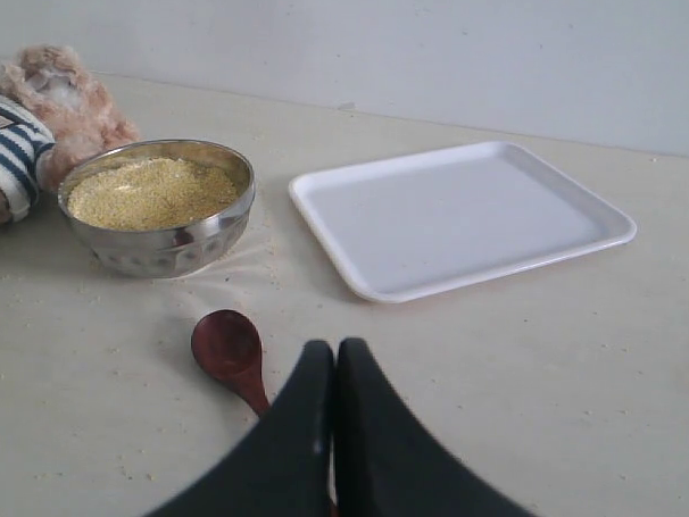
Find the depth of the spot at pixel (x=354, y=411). 9 centimeters
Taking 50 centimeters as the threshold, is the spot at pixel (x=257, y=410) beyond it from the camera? No
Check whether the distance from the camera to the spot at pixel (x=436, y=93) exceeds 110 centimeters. No
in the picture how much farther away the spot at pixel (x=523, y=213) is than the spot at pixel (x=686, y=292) 8 centimeters
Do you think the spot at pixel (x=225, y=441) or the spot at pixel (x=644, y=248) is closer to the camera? The spot at pixel (x=225, y=441)
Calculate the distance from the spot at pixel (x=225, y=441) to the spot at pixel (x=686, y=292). 35 centimeters
